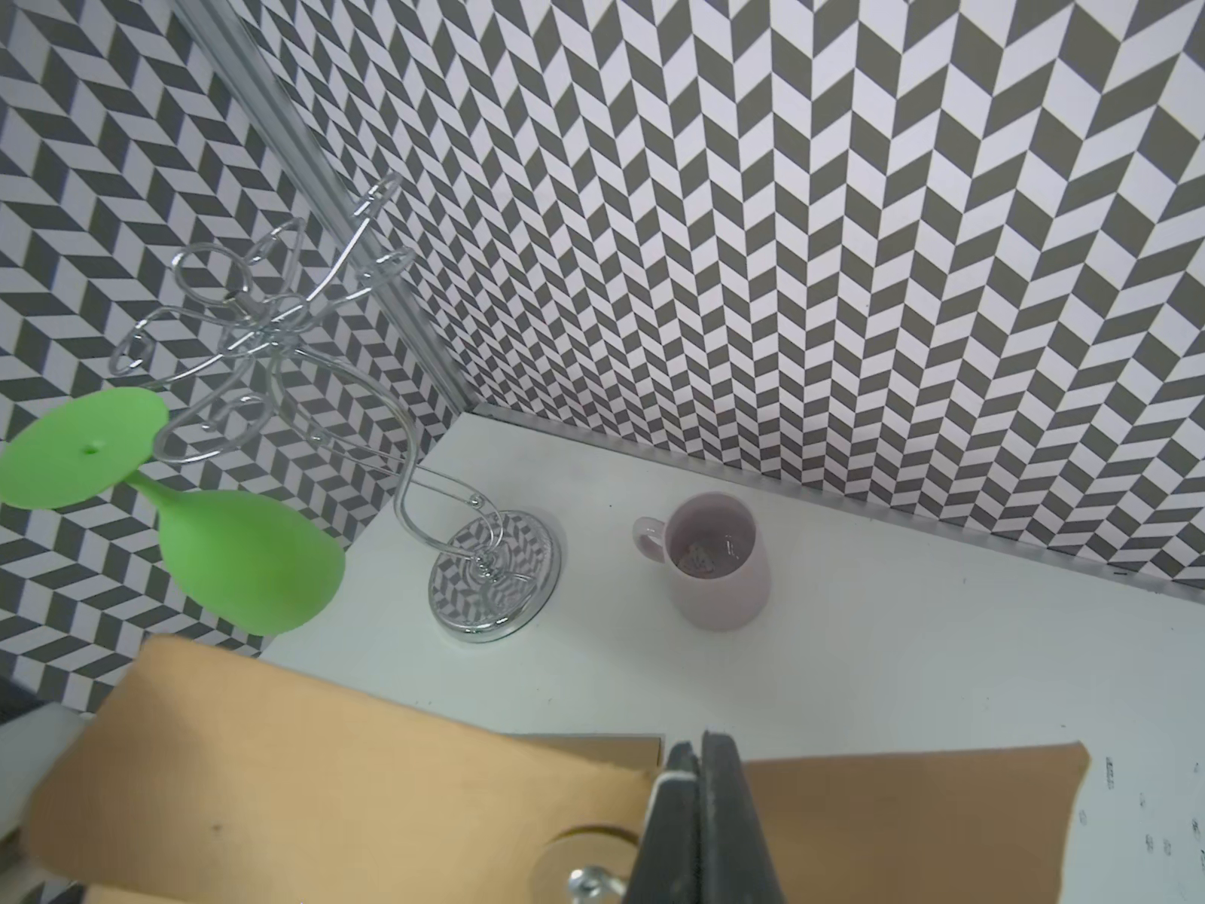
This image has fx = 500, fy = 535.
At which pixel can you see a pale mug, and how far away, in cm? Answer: (724,595), 45.2 centimeters
